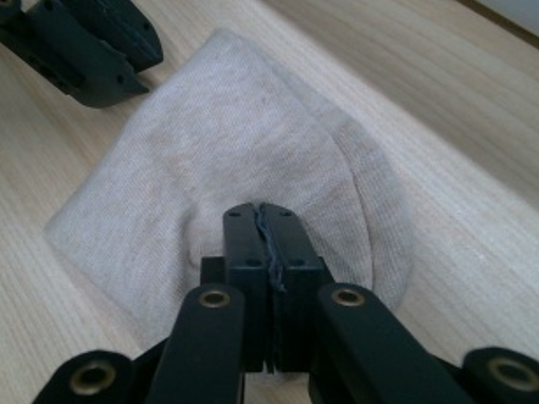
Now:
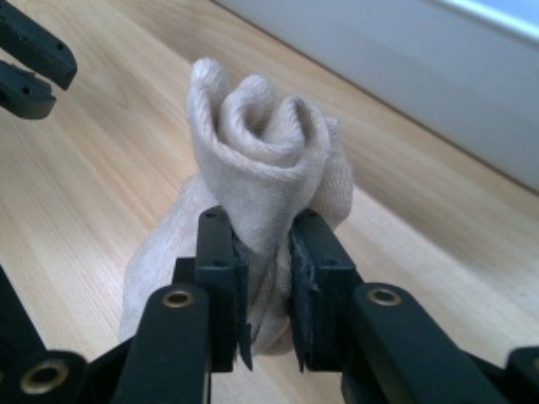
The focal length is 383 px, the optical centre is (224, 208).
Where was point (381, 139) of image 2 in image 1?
[427, 33]
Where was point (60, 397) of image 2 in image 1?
on the gripper
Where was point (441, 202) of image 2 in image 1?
[513, 124]
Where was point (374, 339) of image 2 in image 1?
on the gripper
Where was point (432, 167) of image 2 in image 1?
[501, 75]
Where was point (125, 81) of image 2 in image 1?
out of view
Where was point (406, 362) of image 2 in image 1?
on the gripper
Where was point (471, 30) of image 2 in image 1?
out of view
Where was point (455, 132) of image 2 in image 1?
out of view
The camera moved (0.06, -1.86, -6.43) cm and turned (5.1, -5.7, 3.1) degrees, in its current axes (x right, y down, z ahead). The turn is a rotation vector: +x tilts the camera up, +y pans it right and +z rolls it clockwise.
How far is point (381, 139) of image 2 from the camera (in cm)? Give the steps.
In image 1: (427, 33)
Lens distortion: small
Without the rotation = (427, 33) rotated by (-5.1, 5.7, -3.1) degrees = (460, 52)
Shift in y = 52 - 139 = -87 px
Pixels from centre = 52 - 208 = -156 px
Depth = (focal length × move down - pixels from centre × move ahead) / shift = (383 × (-1.86) - (-156) × (-6.43)) / (-87) = (-712.38 - 1003.08) / (-87) = -1715.46 / (-87) = 19.7 cm
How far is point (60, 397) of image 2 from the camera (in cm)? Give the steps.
In image 1: it moves with the camera, so can't triangulate
Depth ≈ 4.9 cm
